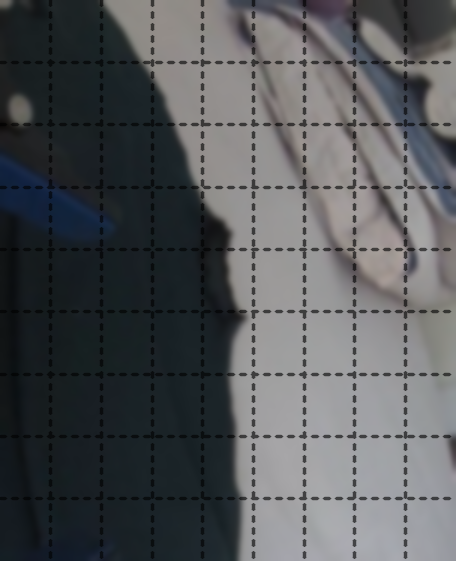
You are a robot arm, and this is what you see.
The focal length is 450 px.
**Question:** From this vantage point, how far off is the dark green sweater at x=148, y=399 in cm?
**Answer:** 30.1 centimeters

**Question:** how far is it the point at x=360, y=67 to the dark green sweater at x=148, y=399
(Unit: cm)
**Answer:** 87.1 centimeters

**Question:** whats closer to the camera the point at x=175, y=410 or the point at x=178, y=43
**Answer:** The point at x=175, y=410

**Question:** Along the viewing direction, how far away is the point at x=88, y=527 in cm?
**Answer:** 21.7 centimeters

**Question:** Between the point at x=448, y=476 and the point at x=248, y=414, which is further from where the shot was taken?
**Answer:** The point at x=448, y=476

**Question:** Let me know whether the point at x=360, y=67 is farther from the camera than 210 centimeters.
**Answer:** No

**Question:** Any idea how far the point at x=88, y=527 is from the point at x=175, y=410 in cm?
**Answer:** 11.9 centimeters

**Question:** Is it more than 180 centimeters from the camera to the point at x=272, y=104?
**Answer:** No

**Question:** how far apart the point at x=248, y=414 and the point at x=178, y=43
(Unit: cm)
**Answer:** 54.5 centimeters

